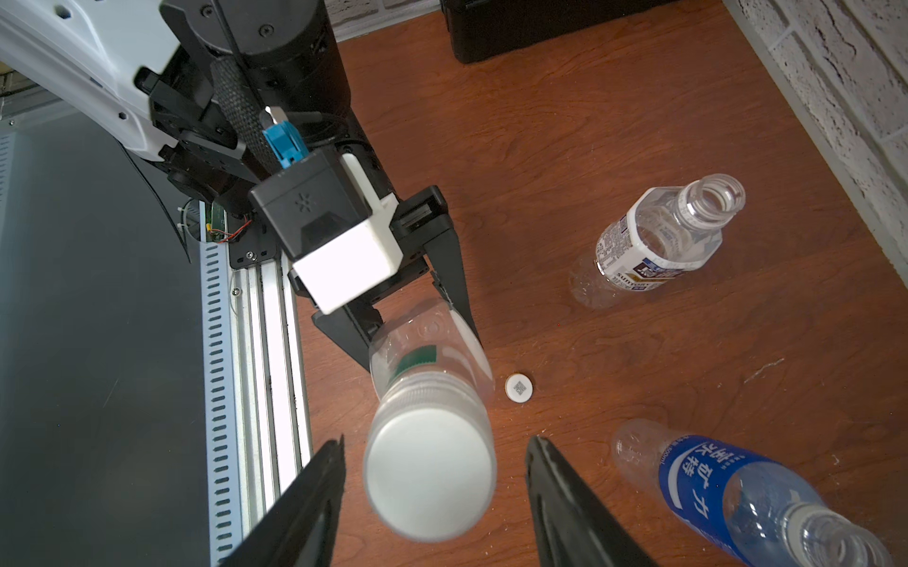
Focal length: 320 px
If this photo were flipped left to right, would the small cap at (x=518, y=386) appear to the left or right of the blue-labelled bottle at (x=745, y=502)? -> right
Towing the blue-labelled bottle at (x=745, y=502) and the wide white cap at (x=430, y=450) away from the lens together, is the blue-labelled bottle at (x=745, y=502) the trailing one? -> no
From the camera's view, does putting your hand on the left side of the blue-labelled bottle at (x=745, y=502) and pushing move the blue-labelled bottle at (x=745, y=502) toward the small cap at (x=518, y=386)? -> no
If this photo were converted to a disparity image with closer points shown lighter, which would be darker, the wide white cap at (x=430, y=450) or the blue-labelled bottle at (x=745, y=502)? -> the blue-labelled bottle
